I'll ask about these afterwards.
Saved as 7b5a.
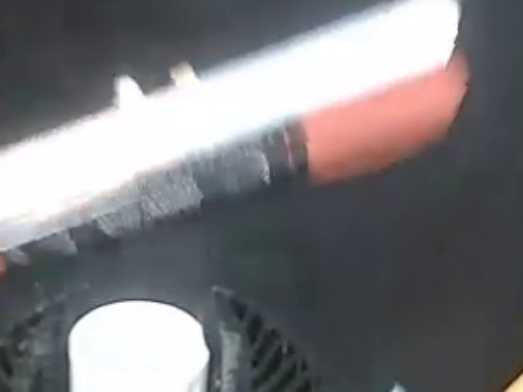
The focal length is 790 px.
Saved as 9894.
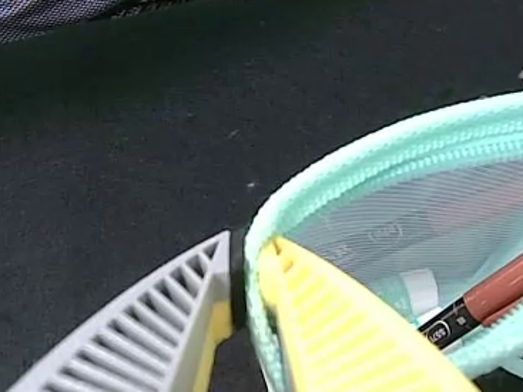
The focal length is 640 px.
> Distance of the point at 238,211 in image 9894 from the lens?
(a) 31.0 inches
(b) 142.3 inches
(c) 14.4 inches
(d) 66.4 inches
c
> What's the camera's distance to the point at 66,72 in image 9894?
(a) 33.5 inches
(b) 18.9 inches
b
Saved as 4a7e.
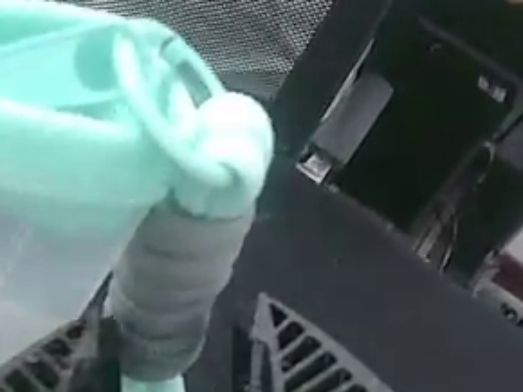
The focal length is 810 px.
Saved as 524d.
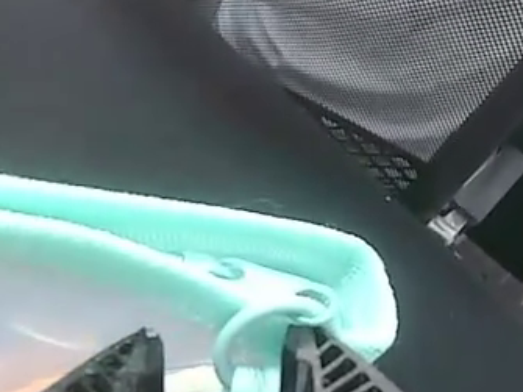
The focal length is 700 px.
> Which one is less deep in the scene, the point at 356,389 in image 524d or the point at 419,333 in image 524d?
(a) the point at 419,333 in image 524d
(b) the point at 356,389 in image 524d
b
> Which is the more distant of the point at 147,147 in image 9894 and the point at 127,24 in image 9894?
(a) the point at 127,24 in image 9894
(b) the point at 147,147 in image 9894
a
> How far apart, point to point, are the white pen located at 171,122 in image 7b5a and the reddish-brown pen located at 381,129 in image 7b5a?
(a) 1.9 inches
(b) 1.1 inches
a
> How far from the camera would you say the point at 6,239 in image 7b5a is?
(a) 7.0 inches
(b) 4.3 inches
a
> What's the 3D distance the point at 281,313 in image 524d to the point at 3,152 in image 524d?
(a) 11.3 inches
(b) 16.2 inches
a
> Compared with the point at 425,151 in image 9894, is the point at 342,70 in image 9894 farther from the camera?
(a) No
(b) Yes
b
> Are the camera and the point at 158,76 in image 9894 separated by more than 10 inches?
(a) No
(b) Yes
b
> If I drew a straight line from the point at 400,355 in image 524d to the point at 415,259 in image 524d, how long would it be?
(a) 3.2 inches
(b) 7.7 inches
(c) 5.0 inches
a
